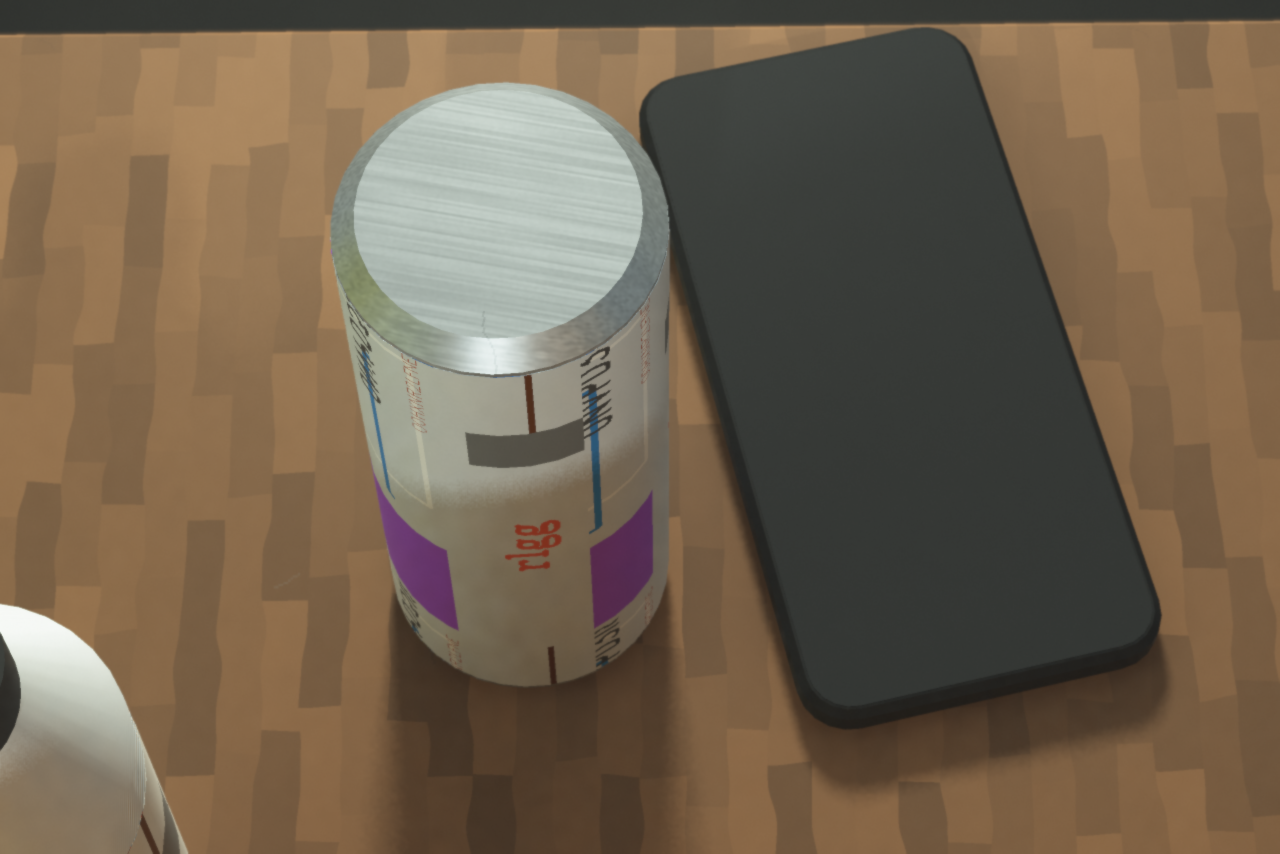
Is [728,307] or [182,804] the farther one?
[728,307]

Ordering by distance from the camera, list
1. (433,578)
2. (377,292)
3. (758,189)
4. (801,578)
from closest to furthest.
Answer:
(377,292) → (433,578) → (801,578) → (758,189)

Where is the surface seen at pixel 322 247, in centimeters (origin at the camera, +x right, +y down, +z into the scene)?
(-6.5, -3.7, 63.7)

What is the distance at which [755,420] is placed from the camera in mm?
609

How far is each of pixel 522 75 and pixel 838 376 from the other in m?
0.100

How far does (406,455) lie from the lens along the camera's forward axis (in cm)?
51.4

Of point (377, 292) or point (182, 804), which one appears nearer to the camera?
point (377, 292)

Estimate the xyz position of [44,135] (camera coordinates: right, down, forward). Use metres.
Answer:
(-0.124, -0.061, 0.650)

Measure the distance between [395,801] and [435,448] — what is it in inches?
4.07

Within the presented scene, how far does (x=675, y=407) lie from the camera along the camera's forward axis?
2.033 ft

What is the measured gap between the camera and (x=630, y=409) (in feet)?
1.662

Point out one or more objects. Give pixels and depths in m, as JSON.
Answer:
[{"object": "phone", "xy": [895, 381], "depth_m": 0.613}]

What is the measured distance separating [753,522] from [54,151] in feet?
0.554

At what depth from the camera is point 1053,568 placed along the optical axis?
594 millimetres

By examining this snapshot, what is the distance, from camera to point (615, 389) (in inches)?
19.50

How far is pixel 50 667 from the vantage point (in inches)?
19.02

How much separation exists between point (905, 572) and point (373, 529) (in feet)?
0.340

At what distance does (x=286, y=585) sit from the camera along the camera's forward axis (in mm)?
603
